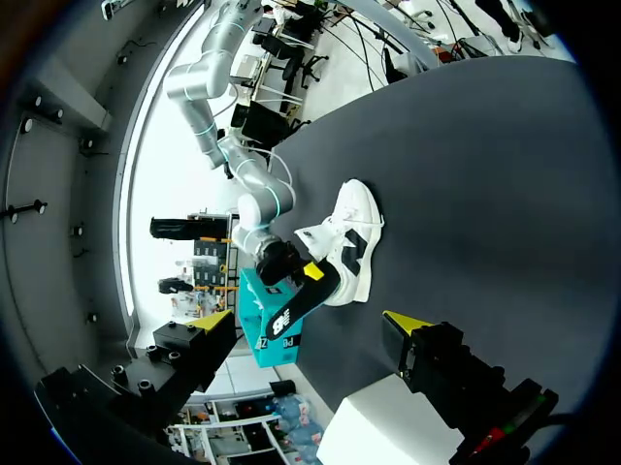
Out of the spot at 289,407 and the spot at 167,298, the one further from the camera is the spot at 167,298.
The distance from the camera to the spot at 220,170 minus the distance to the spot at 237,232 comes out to 2.39 metres.
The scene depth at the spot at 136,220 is 2.50 metres.
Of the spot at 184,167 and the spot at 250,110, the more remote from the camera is the spot at 184,167.
